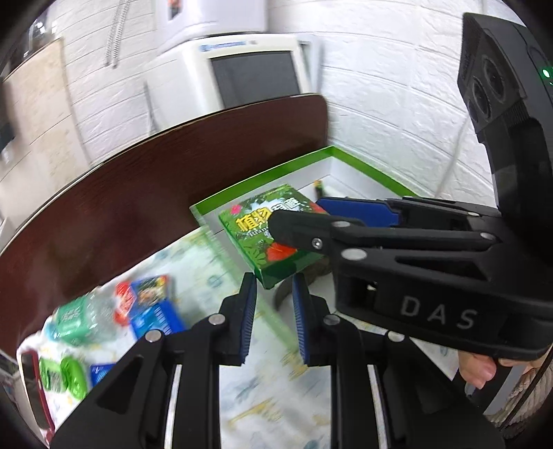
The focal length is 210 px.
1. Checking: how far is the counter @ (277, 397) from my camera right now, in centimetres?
16.2 cm.
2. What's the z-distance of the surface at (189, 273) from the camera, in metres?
0.268 m.
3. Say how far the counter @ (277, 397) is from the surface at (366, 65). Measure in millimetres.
477 mm.
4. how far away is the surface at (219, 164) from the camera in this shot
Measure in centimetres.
26.7 cm.
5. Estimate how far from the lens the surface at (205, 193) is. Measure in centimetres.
27.6 cm.
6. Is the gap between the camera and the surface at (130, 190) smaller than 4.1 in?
No.
